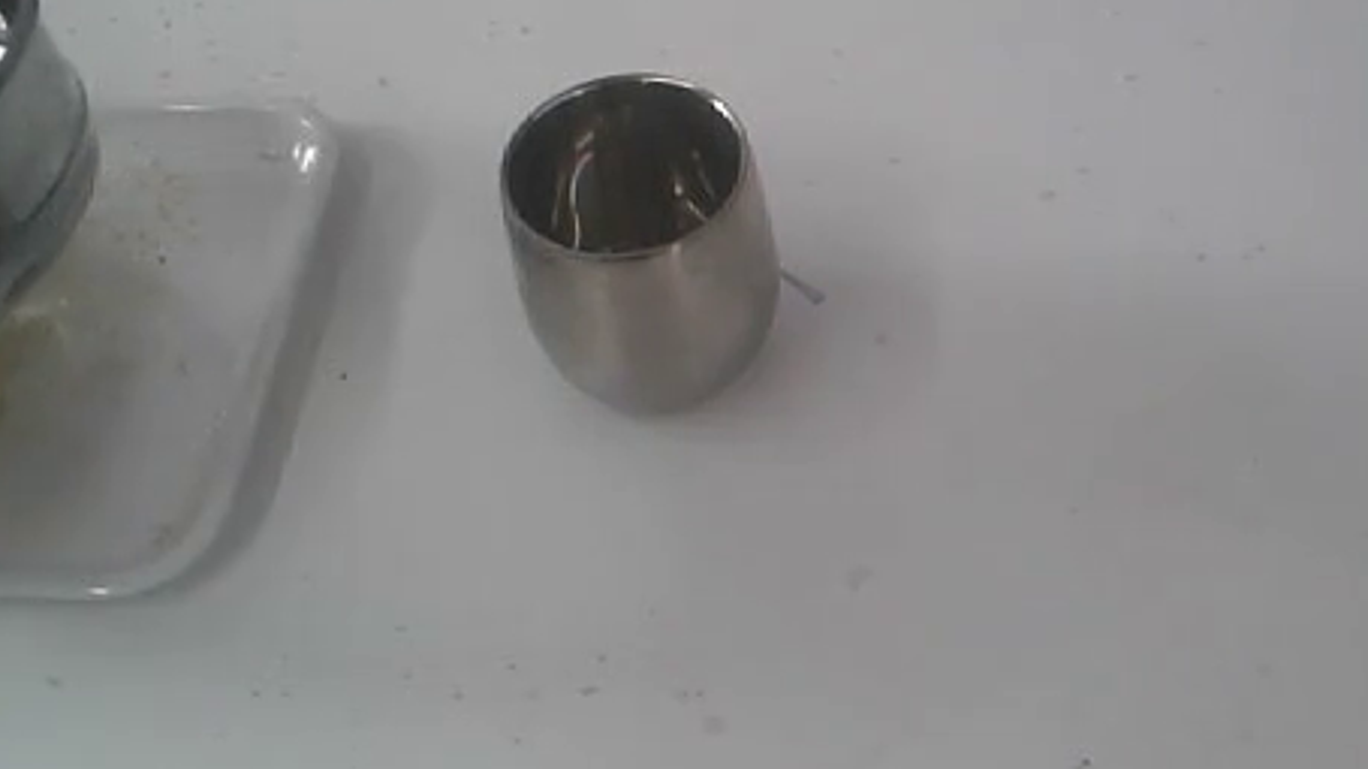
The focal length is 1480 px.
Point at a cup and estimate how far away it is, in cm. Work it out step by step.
Location: (634, 200)
Endpoints: (603, 78), (679, 407)
Apparent span = √((679 - 603)² + (407 - 78)²) = 338 px
Real span ≈ 9.4 cm
Distance from the camera = focal length × real span / apparent span = 1480 × 9.4 / 338 = 41.2 cm
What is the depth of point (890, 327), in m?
0.461
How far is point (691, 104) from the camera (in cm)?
41.5
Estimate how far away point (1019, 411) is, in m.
0.440
